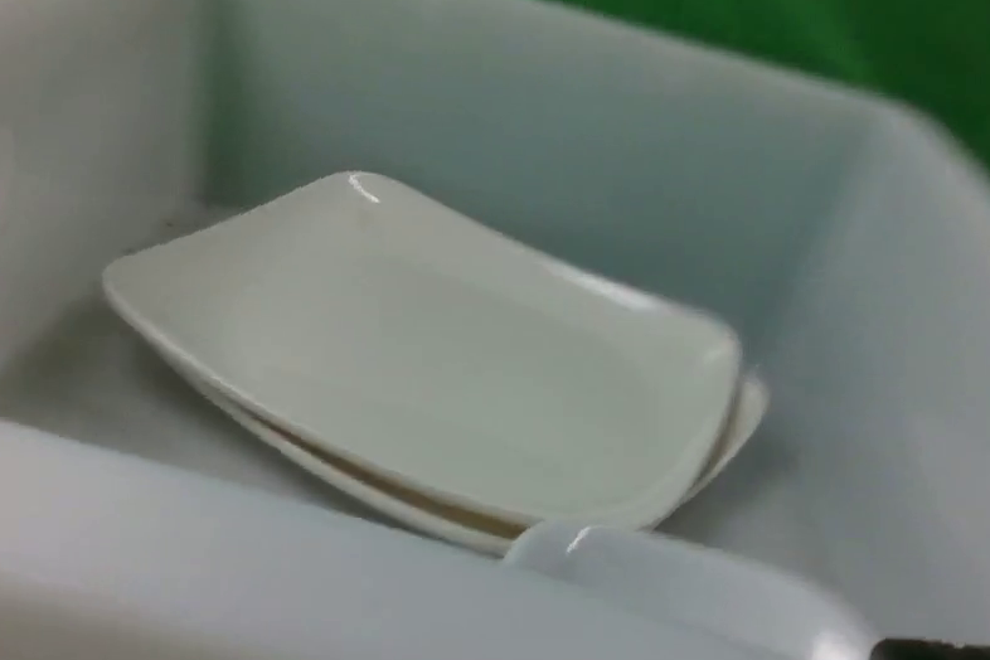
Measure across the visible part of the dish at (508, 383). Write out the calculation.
True size ≈ 24.6 cm
Edges: (179, 239), (703, 465)
Apparent size = √((703 − 179)² + (465 − 239)²) = 571 px
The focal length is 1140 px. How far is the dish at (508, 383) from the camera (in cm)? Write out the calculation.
Depth = focal length × true size / apparent size = 1140 × 24.6 / 571 = 49.1 cm
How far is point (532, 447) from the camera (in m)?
0.46
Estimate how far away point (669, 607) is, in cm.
34.5
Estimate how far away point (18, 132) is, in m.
0.42
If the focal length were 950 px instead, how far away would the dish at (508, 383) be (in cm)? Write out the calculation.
Depth = focal length × true size / apparent size = 950 × 24.6 / 571 = 40.9 cm
